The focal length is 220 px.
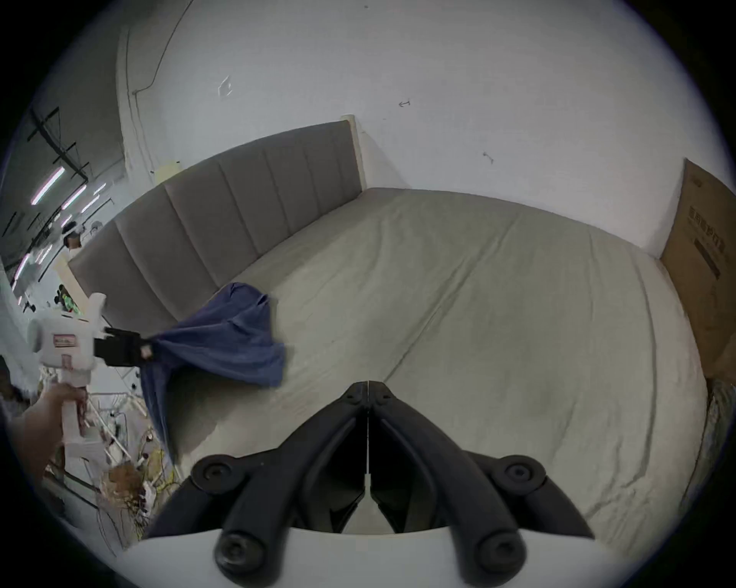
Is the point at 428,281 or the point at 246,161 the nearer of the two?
the point at 428,281

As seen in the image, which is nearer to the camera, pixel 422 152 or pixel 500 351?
pixel 500 351

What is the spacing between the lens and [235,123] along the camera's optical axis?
1093 millimetres

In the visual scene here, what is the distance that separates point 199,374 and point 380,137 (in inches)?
41.86

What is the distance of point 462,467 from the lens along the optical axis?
4.6cm

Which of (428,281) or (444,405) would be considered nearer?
(444,405)

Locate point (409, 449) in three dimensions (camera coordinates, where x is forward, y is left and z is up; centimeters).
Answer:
(5.9, -1.4, -5.1)

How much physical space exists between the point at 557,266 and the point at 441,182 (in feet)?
1.994

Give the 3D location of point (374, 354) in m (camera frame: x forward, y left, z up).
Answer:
(0.327, -0.010, -0.093)

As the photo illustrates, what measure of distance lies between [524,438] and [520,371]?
10.0 cm

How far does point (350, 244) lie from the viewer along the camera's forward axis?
58.9 centimetres

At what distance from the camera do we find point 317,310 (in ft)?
1.378

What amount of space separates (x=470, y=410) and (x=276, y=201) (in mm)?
748

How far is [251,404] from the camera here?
287 mm

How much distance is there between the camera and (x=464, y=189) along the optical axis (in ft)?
2.557

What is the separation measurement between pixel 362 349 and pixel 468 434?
200 mm

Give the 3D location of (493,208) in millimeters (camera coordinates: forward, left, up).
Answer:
(653, -444, 307)

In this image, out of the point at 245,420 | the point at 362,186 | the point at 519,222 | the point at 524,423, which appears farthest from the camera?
the point at 362,186

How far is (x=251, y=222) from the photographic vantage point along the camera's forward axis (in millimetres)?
588

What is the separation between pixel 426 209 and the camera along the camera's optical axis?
2.287 feet

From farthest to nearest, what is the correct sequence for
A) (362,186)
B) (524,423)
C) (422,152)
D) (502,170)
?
1. (362,186)
2. (422,152)
3. (502,170)
4. (524,423)

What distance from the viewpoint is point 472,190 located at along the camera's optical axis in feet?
2.504

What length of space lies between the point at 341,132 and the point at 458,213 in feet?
1.990
